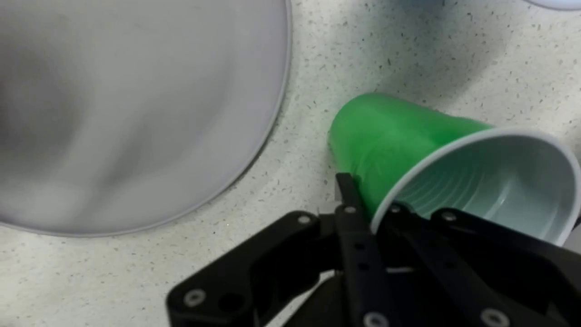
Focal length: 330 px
the grey plate located at (182, 113) depth from viewpoint	9 inches.
point (154, 93) camera range	8 inches.
the green cup located at (386, 136) range from camera	6 inches.
measured depth of point (439, 76)	9 inches.
distance camera to point (418, 254)	4 inches.
